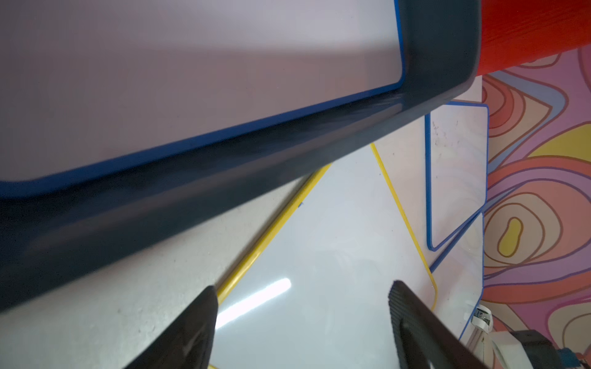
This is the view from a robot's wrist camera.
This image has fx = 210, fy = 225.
Distance of the spot at [274, 287] from the lens, in cm?
15.5 centimetres.
What's the range from the camera to the spot at [457, 221], in cm?
36.9 centimetres.
From this vantage point, how far off is the spot at [344, 349], in cm?
20.8 centimetres.
Estimate the distance between the camera and the spot at [50, 84]. I need it in cm.
8.2 centimetres.
How far does the spot at [190, 239] lie from the point of view of this shot, in cm?
11.9 centimetres.
